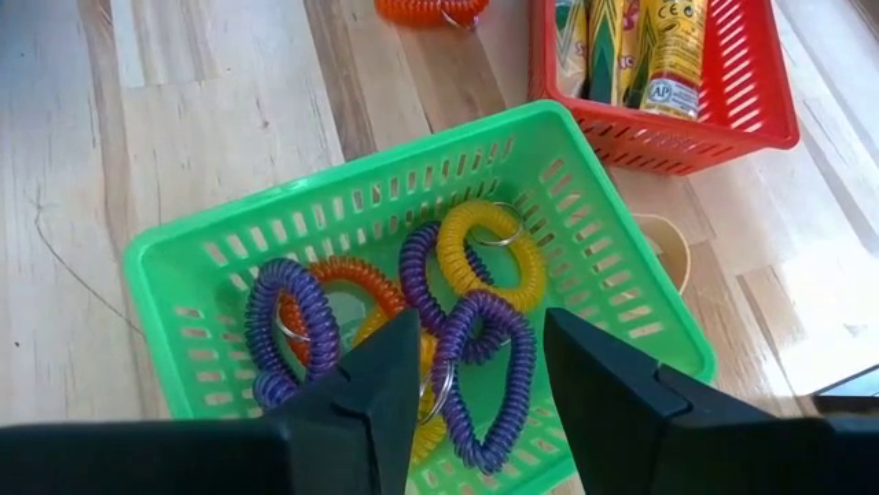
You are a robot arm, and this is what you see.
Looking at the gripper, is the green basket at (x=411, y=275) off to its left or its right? Left.
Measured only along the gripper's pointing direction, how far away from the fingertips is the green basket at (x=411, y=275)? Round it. 0.06 m.
